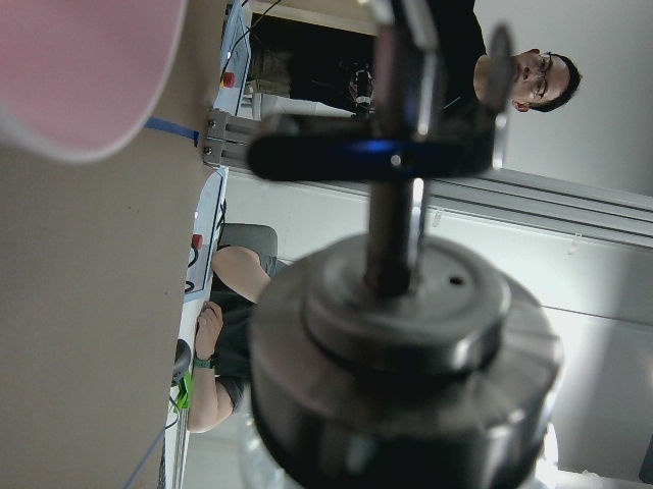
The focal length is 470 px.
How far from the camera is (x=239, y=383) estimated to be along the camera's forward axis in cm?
143.7

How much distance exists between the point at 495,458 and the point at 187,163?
487 millimetres

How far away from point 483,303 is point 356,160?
54 millimetres

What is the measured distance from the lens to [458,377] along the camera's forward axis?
121 mm

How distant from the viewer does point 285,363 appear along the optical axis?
128 mm

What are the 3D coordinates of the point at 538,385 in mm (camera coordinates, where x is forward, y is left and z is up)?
(120, -54, -36)

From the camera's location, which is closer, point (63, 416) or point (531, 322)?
point (531, 322)

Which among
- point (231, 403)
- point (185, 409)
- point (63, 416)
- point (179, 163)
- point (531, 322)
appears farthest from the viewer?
point (231, 403)

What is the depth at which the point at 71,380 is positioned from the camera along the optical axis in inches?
13.74

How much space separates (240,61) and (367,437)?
1.057 metres

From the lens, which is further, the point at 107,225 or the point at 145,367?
the point at 145,367

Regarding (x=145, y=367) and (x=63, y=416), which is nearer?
(x=63, y=416)

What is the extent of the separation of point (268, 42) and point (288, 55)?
72 millimetres

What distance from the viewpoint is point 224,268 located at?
4.169ft

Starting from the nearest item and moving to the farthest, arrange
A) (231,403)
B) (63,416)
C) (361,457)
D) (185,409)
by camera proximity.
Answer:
1. (361,457)
2. (63,416)
3. (185,409)
4. (231,403)

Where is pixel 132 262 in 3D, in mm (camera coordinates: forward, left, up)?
(427, 177, -18)

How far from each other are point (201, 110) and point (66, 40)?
1.557ft

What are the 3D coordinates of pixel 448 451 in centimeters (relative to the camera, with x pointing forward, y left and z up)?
(10.9, -2.8, -4.8)

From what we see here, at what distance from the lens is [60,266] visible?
1.000 ft

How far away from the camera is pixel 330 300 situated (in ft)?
0.443

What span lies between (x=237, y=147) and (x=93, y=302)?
0.901ft

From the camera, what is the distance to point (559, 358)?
0.129m

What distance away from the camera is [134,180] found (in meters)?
0.396
